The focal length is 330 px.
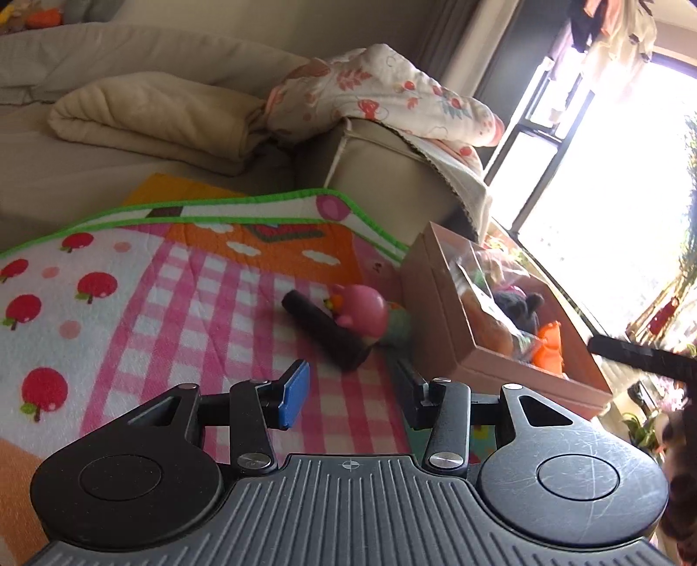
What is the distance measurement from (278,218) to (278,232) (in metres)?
0.028

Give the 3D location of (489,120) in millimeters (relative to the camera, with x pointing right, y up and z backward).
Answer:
(233, 277, -454)

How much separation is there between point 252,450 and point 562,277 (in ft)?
8.560

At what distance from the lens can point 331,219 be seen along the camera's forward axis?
39.4cm

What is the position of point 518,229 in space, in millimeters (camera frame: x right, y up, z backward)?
(1480, 505, -2550)

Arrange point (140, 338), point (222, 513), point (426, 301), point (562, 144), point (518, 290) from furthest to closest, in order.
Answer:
point (562, 144) > point (518, 290) > point (426, 301) > point (140, 338) > point (222, 513)

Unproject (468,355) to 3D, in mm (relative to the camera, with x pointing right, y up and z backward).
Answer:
(73, -42, -187)

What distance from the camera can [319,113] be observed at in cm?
41.5

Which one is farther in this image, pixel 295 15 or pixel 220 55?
pixel 295 15

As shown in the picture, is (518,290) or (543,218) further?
(543,218)

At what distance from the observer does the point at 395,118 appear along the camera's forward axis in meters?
0.415

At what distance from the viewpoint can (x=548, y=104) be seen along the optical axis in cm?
213.0

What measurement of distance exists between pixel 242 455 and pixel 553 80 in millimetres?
2916

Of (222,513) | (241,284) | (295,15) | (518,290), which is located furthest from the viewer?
(295,15)

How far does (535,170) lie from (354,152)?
275.1 centimetres

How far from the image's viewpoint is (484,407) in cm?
9.0

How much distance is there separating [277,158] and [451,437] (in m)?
0.784

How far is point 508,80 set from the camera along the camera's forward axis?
0.755 m

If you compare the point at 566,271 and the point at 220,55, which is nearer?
the point at 220,55

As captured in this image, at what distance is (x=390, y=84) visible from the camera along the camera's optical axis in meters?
0.418

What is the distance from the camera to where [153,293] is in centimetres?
19.0

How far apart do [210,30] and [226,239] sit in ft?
3.386

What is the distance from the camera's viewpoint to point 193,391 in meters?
0.086
